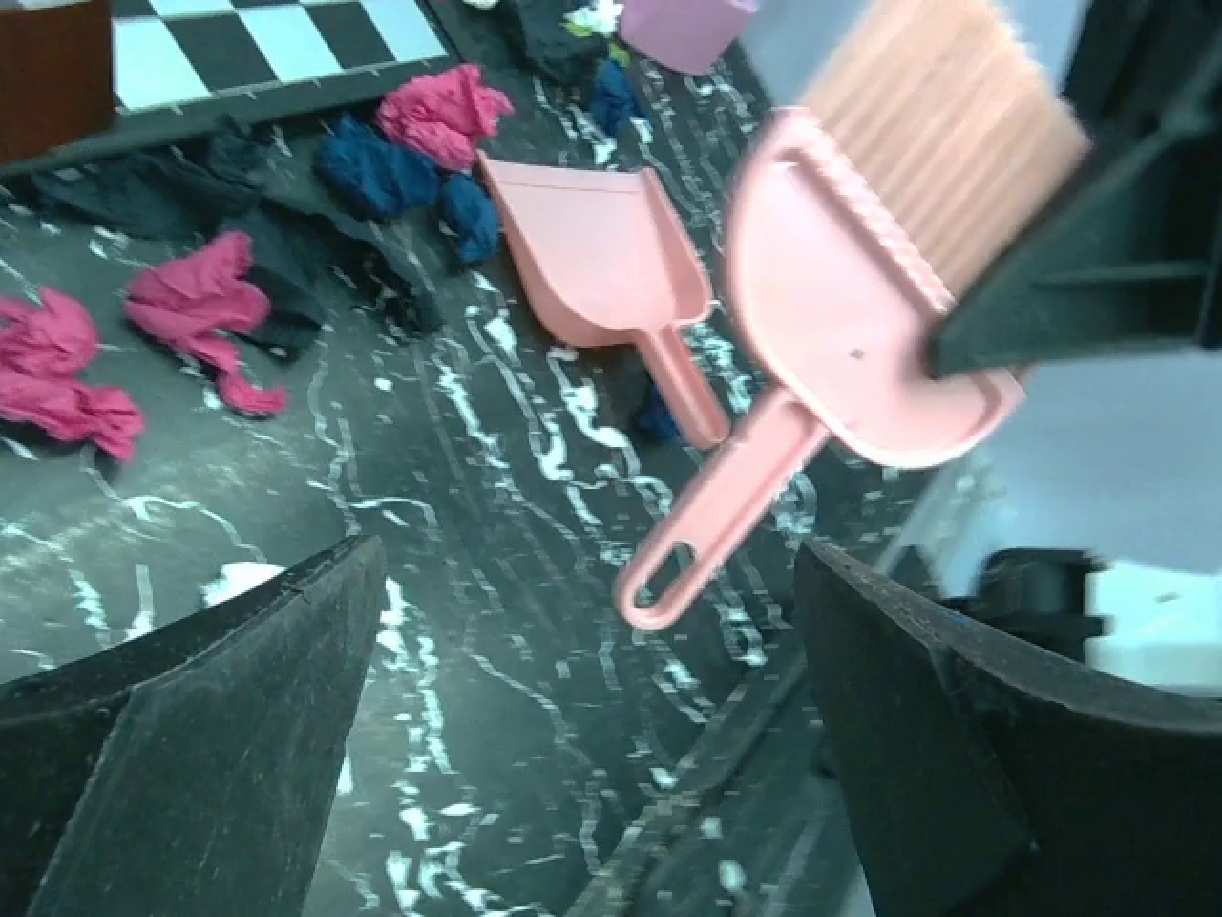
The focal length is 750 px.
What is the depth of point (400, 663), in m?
0.33
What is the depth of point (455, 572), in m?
0.35
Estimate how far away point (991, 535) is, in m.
0.73
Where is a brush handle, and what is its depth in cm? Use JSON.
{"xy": [778, 438], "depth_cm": 21.5}
